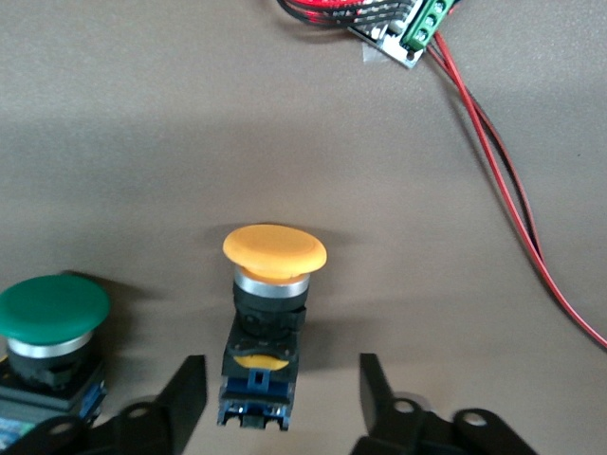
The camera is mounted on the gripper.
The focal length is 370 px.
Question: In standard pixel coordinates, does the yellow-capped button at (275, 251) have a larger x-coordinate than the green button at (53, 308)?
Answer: yes

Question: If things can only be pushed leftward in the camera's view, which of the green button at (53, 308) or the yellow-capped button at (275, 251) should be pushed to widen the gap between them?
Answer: the green button

